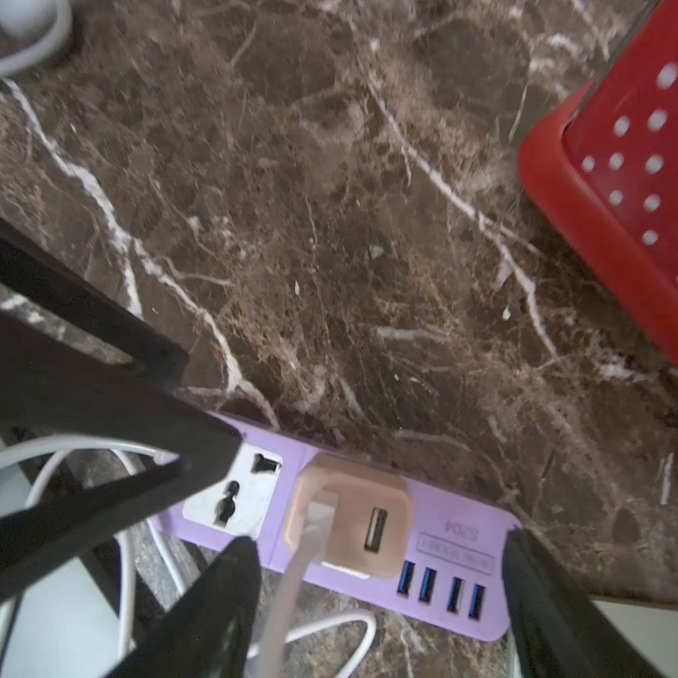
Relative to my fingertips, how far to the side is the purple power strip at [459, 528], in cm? 3.3 cm right, more or less.
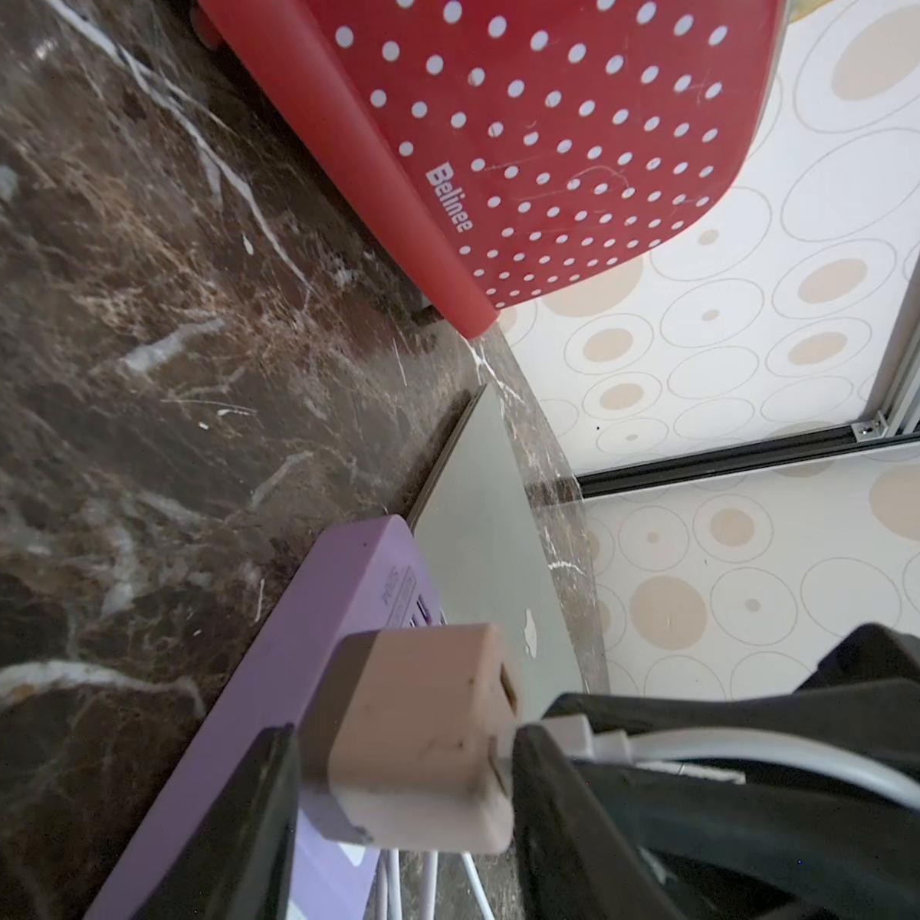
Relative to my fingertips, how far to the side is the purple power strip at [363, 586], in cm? 1.1 cm left, more or less.
